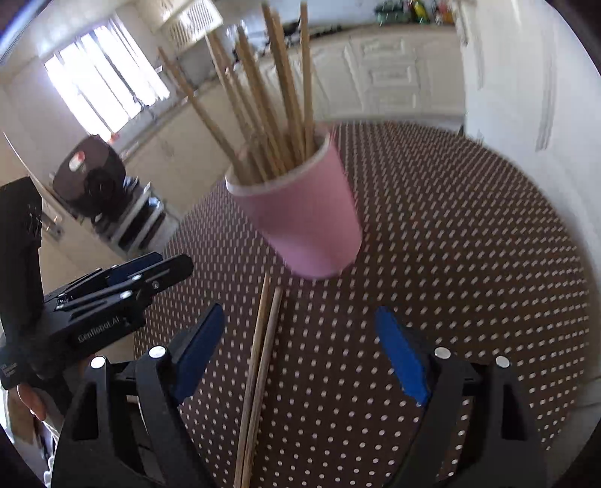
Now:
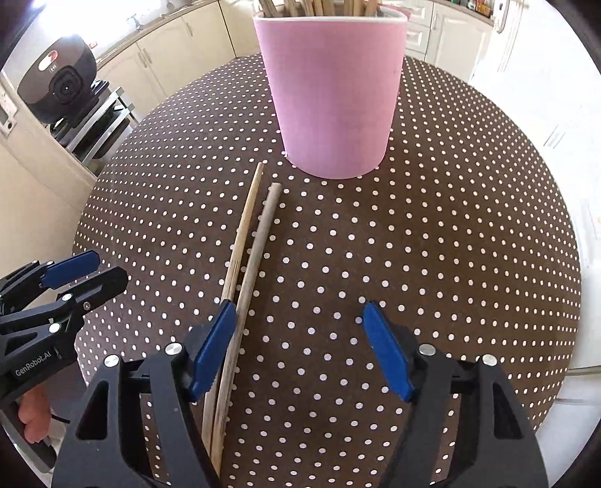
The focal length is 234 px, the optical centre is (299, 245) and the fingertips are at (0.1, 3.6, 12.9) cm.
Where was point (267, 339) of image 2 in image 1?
[280, 398]
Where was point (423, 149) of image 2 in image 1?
[392, 231]
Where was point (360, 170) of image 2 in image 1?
[340, 265]
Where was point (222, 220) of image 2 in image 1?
[246, 318]
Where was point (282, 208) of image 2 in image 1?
[285, 307]
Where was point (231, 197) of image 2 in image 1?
[250, 302]
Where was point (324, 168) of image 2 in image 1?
[312, 271]
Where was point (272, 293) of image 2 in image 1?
[281, 367]
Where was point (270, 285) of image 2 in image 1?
[280, 362]
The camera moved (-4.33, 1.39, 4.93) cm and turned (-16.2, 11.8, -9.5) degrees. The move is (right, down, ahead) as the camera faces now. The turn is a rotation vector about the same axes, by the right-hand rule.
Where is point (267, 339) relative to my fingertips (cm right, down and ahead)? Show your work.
Same point in image 1: (280, 398)
Lens distortion: too large to triangulate
Depth ~ 10.8 cm
Right of the camera ~ -1.5 cm
Down from the camera ~ 4.6 cm
From the fingertips = (right, down, depth) - fingertips = (-1.5, 4.6, 10.8) - (0.1, 3.6, 12.9) = (-1.6, 1.0, -2.1) cm
Would closing now pinch that exact spot? yes
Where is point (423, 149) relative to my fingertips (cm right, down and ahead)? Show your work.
Same point in image 1: (392, 231)
Lens distortion: too large to triangulate
Depth ~ 14.3 cm
Right of the camera ~ 9.1 cm
Down from the camera ~ -7.1 cm
From the fingertips = (right, down, depth) - fingertips = (9.1, -7.1, 14.3) - (0.1, 3.6, 12.9) = (9.0, -10.7, 1.4) cm
Would closing now pinch that exact spot? no
